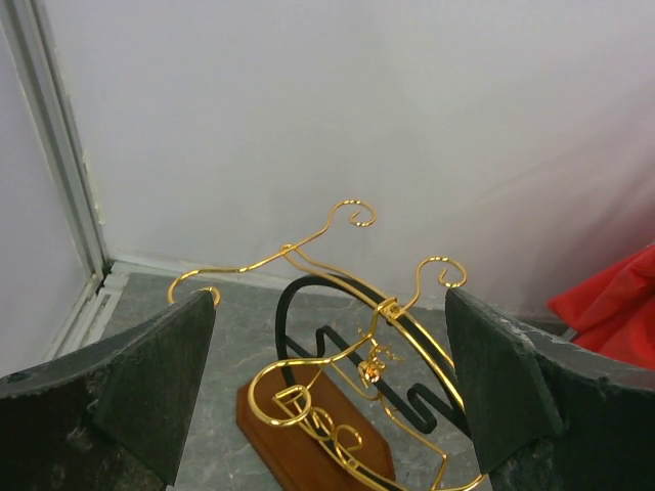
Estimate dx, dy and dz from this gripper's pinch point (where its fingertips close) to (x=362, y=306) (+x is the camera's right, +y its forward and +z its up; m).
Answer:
(0.053, 0.547, -0.088)

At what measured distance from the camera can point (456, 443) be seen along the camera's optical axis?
0.55 m

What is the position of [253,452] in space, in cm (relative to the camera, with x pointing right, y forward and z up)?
(-10.0, 49.3, -25.9)

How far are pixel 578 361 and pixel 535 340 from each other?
1.4 centimetres

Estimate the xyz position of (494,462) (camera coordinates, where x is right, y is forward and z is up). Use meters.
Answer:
(0.042, 0.103, -0.057)

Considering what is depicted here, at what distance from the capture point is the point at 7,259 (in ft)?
1.52

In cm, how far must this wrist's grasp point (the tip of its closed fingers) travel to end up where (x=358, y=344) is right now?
19.2

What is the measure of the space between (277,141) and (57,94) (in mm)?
269

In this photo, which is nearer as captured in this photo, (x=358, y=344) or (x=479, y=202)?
(x=358, y=344)

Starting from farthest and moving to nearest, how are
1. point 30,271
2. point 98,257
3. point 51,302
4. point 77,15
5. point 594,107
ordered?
1. point 98,257
2. point 51,302
3. point 30,271
4. point 594,107
5. point 77,15

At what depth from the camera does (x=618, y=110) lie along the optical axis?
0.48 m

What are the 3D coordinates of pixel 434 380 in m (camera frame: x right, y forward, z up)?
(0.157, 0.620, -0.211)

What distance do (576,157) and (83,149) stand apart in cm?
66.5

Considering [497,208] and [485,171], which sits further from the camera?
[497,208]

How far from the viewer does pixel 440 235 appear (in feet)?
2.02

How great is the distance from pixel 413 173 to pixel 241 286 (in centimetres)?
34.3

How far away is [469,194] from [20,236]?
0.58 metres

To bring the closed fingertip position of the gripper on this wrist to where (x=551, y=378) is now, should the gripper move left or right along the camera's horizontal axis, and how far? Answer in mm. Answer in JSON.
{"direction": "right", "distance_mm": 44}

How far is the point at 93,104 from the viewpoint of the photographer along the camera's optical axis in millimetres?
498

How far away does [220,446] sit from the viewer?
491 mm

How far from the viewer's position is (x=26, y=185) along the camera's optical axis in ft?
1.57

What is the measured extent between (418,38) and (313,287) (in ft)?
1.38

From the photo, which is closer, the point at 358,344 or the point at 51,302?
the point at 358,344

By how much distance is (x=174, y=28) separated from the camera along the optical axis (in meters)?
0.44

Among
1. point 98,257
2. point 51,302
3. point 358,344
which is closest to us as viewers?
point 358,344

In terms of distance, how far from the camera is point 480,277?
2.222 feet

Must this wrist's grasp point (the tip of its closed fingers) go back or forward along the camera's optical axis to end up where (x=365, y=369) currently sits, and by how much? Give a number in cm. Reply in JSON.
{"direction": "forward", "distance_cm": 22.9}
